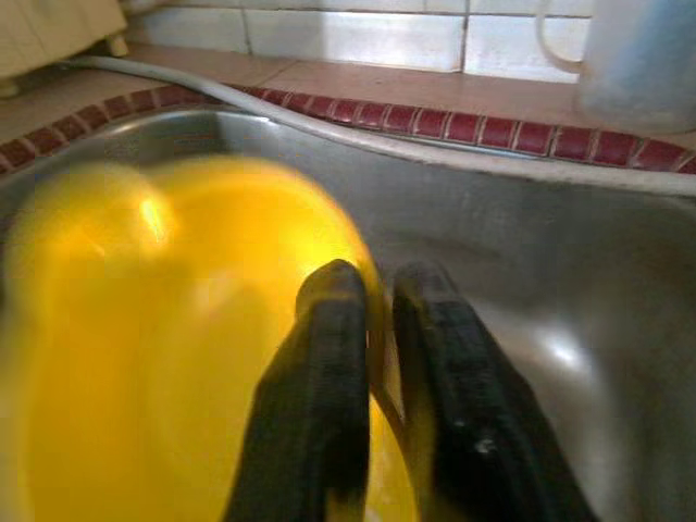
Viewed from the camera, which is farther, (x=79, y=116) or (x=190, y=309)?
(x=79, y=116)

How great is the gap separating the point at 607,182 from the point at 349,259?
0.476ft

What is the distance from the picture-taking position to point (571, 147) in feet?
0.73

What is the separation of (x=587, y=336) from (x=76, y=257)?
26.1cm

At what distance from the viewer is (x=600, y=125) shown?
228mm

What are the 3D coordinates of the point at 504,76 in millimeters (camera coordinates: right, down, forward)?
(104, -119, 291)

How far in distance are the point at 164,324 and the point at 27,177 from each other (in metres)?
0.21

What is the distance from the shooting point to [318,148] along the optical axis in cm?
28.9

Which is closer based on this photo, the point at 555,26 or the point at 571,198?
the point at 571,198

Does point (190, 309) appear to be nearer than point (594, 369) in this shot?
Yes

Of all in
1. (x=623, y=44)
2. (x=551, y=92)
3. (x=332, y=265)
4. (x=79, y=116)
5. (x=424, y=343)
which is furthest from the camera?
(x=79, y=116)

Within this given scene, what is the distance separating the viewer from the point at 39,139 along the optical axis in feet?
0.96

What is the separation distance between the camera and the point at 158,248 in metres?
0.15

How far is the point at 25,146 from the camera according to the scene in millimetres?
287

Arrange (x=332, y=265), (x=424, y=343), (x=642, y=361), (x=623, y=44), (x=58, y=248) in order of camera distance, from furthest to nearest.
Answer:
(x=642, y=361), (x=623, y=44), (x=58, y=248), (x=332, y=265), (x=424, y=343)

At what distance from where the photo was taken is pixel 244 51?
387mm

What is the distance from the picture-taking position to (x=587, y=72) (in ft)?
0.74

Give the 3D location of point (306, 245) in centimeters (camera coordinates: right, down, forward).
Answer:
(-1.3, -0.3, 14.0)

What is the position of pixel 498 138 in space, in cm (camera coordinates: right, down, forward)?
(8.2, -6.3, 23.7)

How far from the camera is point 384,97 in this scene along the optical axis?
28.8 cm

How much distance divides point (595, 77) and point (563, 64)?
0.139 feet

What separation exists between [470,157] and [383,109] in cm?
7.4

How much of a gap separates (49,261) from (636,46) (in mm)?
254
